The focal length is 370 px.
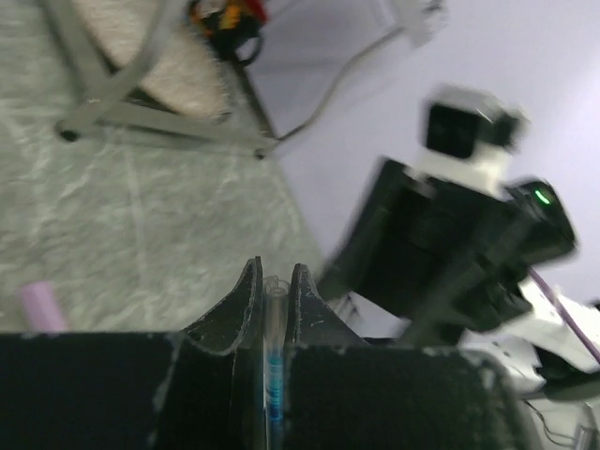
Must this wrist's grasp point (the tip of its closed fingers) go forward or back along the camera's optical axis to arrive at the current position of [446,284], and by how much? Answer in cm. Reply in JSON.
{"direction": "forward", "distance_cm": 5.2}

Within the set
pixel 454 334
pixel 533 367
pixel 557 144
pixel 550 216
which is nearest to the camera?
pixel 454 334

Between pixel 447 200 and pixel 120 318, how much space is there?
328 mm

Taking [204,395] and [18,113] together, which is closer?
[204,395]

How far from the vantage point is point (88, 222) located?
0.378 m

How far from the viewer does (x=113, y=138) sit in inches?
17.46

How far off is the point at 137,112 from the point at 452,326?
0.373 metres

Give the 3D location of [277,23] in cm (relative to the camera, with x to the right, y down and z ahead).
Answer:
(-4.4, -43.3, 77.5)

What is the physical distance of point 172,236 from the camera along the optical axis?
470 millimetres

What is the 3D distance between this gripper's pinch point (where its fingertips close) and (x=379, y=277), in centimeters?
12.1

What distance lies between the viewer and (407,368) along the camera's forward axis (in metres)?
0.032

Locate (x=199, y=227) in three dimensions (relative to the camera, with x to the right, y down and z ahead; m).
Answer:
(-0.140, 0.000, 0.518)

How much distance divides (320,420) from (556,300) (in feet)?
1.509

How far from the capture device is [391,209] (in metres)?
0.241

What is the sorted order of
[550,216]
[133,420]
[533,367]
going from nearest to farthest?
[133,420]
[550,216]
[533,367]

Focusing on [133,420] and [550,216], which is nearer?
[133,420]

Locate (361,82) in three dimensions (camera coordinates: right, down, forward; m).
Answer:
(0.127, -0.295, 0.741)

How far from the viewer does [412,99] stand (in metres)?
0.713

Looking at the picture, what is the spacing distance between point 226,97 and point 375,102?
0.309 meters

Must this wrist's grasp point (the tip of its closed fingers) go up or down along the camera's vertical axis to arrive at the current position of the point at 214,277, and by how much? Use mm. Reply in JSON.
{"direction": "down", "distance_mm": 52}

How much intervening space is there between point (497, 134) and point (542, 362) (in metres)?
0.384

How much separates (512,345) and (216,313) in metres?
0.510

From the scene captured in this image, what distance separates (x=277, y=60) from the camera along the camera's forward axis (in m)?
0.794

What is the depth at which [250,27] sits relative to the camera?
0.618 meters

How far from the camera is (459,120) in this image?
0.223 meters

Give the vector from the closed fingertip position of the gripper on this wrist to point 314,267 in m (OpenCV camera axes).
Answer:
(0.040, 0.068, 0.631)

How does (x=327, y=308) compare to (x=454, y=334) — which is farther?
(x=454, y=334)
